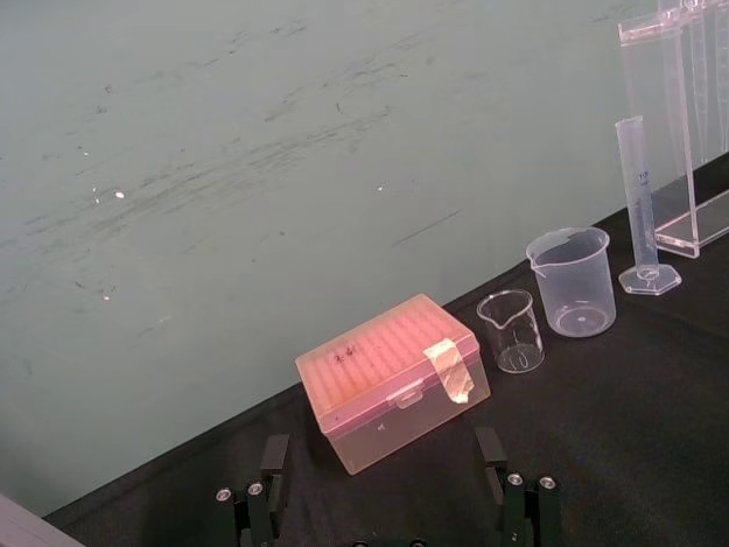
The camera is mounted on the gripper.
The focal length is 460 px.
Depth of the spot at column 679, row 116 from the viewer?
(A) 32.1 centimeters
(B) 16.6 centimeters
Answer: A
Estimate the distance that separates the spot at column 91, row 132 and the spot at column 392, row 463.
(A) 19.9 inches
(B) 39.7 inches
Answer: A
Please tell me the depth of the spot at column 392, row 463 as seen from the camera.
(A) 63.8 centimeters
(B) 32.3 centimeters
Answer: B
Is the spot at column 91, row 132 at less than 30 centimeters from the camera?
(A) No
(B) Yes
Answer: A
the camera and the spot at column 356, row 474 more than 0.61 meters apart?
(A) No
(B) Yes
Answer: A
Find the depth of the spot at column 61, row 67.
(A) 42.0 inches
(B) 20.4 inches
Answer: B
